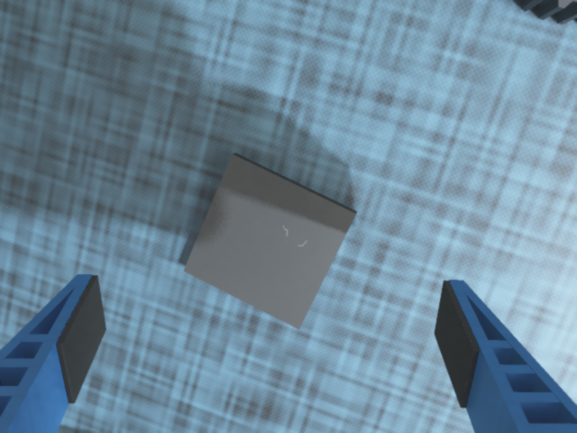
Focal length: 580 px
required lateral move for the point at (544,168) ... Right
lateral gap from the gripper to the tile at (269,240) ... 2 mm left
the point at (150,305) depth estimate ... 217 mm
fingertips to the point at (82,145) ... 104 mm
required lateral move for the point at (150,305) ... Left
